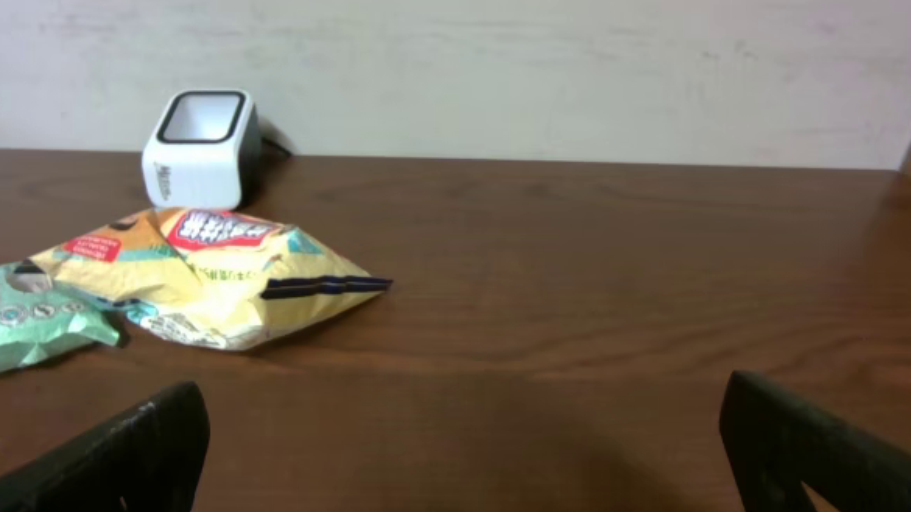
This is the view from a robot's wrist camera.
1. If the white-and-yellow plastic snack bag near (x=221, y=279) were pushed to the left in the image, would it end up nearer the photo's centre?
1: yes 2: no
2: no
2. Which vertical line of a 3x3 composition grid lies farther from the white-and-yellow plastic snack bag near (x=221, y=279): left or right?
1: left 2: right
2: right
